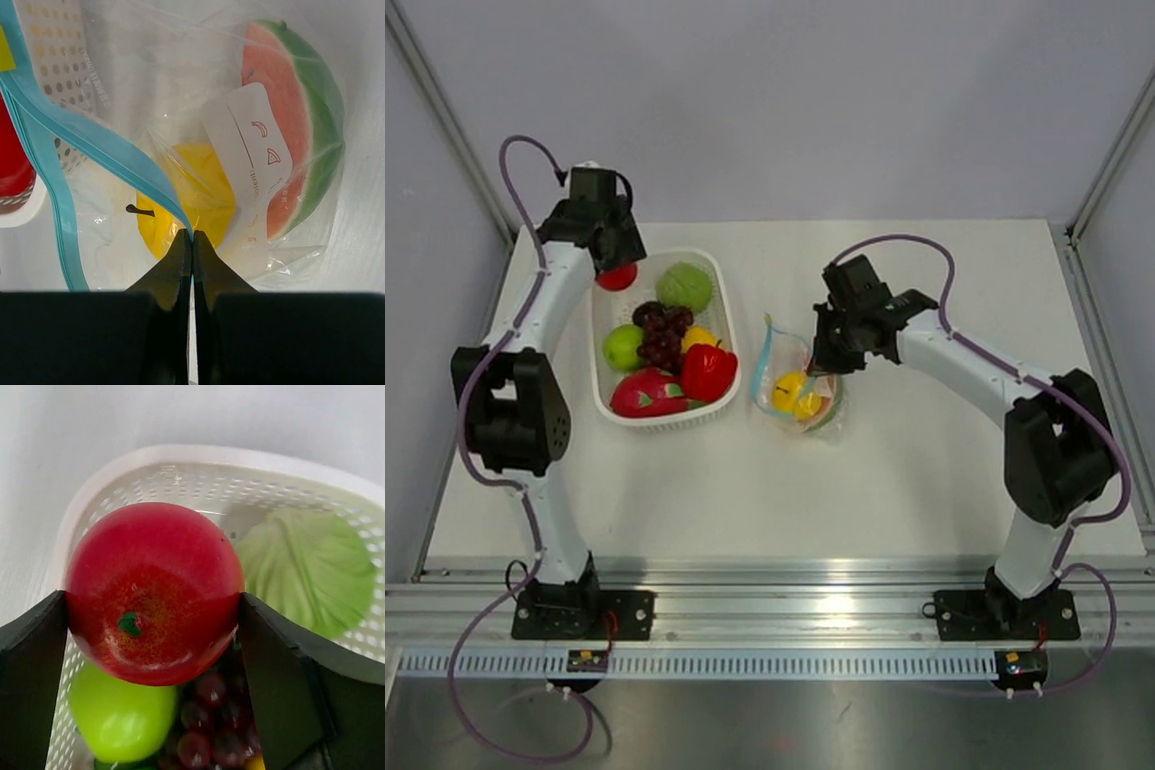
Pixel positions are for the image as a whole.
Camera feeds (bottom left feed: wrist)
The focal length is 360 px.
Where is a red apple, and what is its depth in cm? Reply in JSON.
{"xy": [153, 592], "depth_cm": 12.2}
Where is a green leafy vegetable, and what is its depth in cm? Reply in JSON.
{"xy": [308, 567], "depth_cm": 22.0}
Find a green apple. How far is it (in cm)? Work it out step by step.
Pixel: (119, 715)
Edges: (69, 704), (167, 732)
Apparent size = √((167 − 69)² + (732 − 704)²) = 102 px
Real size ≈ 6.9 cm
Depth = focal length × real size / apparent size = 360 × 6.9 / 102 = 24.4 cm
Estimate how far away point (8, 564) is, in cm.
29.9
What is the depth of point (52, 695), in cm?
11.9
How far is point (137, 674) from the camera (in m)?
0.128
